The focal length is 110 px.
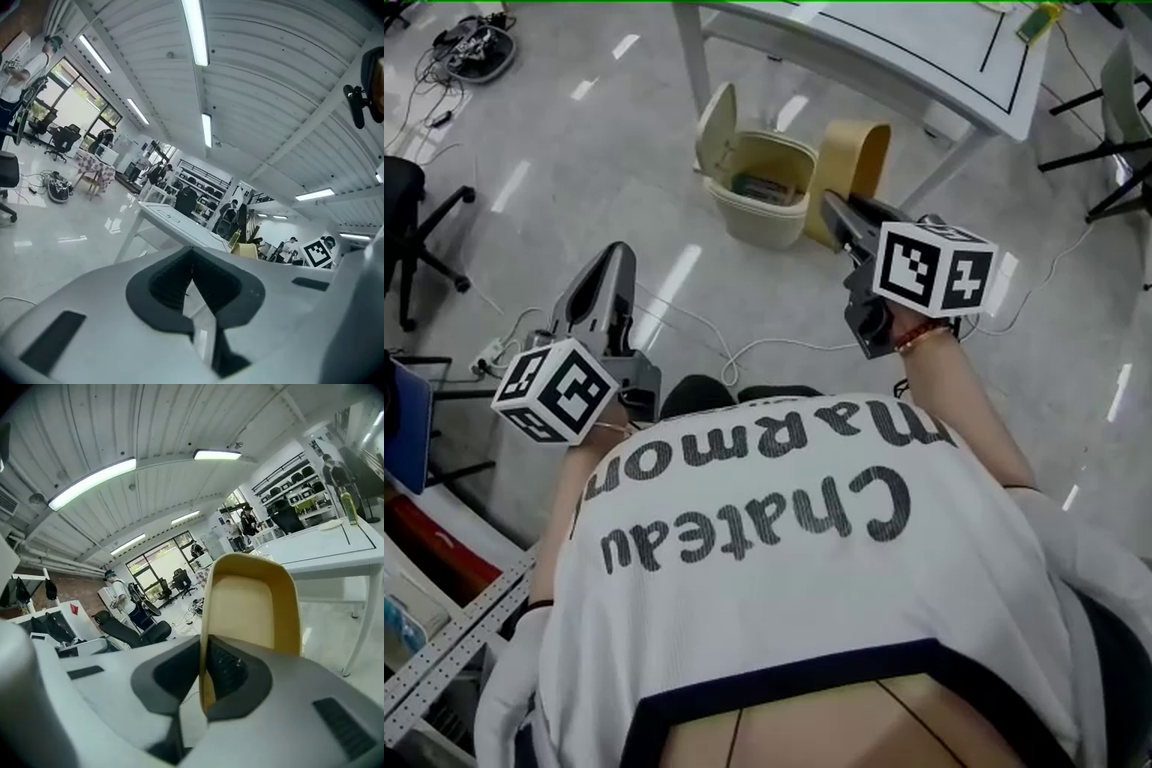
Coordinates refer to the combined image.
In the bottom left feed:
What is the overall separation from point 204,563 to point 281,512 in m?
1.676

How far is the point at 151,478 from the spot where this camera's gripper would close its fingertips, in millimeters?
2877

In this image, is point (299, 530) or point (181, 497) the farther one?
point (181, 497)

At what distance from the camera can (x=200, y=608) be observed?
221.6cm

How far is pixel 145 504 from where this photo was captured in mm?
2648

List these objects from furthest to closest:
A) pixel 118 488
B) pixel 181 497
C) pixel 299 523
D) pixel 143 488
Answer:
pixel 181 497 > pixel 143 488 > pixel 118 488 > pixel 299 523

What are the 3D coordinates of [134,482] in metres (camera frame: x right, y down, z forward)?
(-1.174, -1.811, 1.741)

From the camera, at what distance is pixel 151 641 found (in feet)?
3.866

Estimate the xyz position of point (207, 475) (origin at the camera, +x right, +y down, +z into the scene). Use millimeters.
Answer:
(374, -2880, 2604)

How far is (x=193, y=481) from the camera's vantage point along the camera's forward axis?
2646 mm

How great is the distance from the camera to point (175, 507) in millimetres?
3527

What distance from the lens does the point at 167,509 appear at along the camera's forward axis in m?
3.440

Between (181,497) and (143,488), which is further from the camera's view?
(181,497)

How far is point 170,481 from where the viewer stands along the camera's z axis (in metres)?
2.249

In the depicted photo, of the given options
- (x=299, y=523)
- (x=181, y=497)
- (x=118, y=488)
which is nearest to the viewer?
(x=299, y=523)

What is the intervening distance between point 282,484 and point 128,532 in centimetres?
454.4

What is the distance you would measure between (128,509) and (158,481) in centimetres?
98.7

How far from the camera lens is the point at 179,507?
11.767ft

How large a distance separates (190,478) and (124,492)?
1.701 meters

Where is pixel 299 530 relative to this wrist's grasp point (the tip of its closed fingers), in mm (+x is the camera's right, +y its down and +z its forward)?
(1453, -694, 986)

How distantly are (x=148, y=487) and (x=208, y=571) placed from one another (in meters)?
2.318

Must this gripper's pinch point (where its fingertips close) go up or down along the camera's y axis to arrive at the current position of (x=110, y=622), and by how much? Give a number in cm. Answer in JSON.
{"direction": "down", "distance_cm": 54.9}

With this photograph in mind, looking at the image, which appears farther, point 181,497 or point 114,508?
point 181,497

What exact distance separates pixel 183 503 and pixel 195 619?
12.230 ft

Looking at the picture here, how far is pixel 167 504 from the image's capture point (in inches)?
125.06

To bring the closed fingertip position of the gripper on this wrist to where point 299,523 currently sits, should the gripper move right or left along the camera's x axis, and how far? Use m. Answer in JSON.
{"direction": "right", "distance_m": 1.402}

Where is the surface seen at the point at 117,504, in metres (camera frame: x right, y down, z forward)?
(-1.659, -1.537, 2.036)
